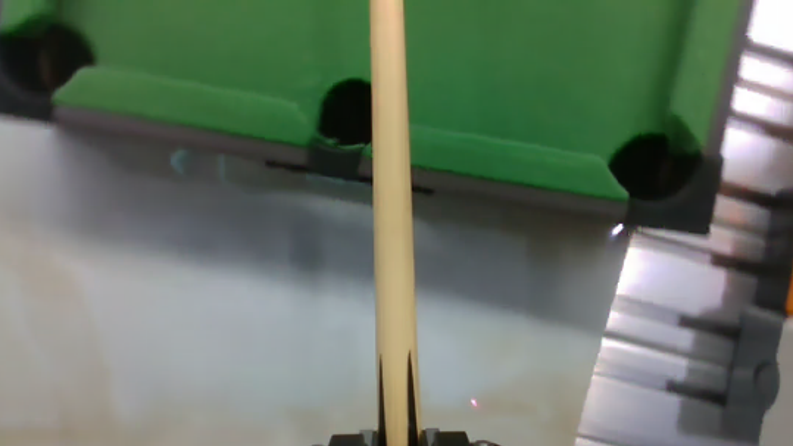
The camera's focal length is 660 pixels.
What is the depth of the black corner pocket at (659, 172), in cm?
30.4
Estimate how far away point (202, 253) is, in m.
0.387
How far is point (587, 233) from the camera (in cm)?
38.4
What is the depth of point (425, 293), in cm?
38.8
